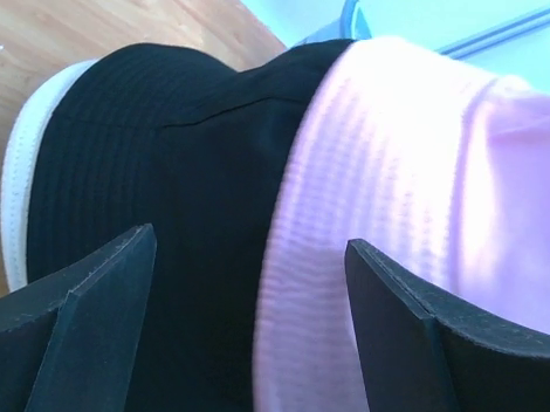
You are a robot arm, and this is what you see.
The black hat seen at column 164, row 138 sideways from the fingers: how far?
Compared with the fingertips, the black hat seen at column 164, row 138 sits off to the side by 4.1 centimeters to the left.
